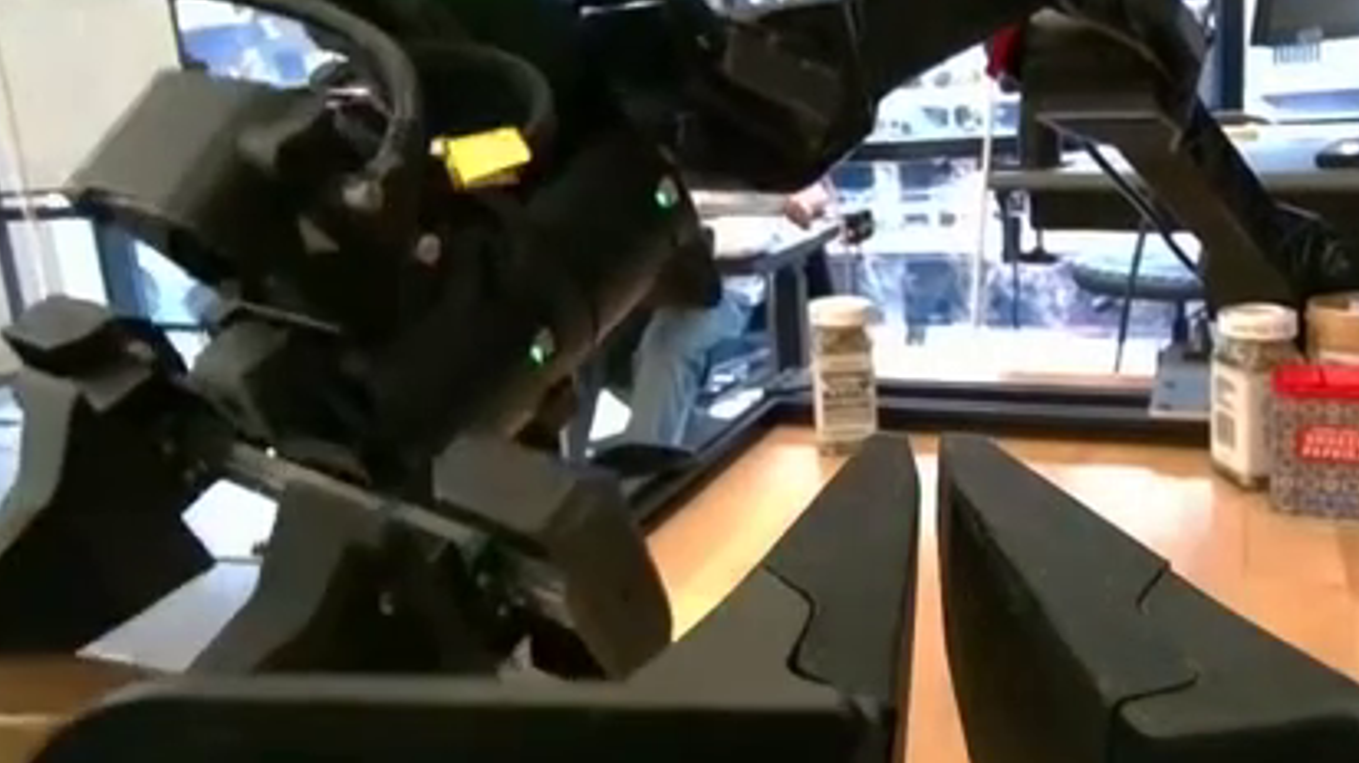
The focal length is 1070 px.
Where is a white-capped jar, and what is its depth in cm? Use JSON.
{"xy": [1261, 323], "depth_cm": 63.5}
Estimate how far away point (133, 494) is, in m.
0.247
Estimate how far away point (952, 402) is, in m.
0.806
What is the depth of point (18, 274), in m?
4.514
